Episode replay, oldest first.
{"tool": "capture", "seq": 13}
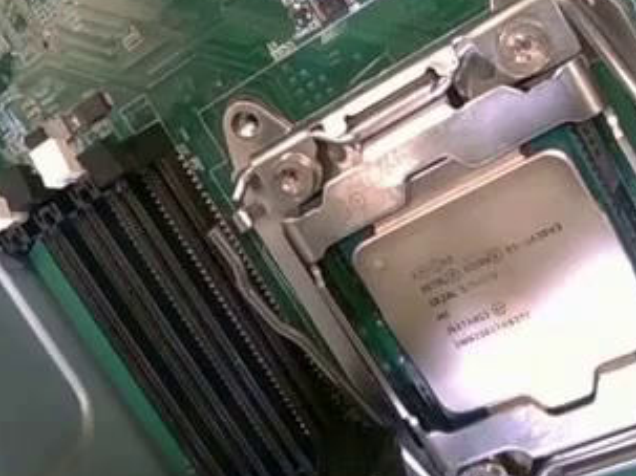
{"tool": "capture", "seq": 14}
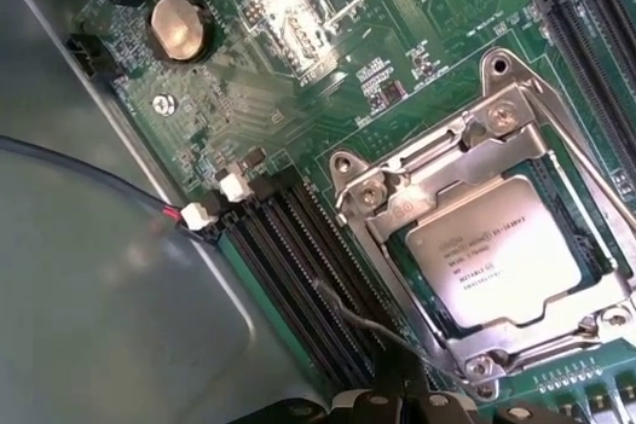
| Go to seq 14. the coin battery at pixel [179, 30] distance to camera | 0.155 metres |
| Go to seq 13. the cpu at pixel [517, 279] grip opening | 0.043 metres |
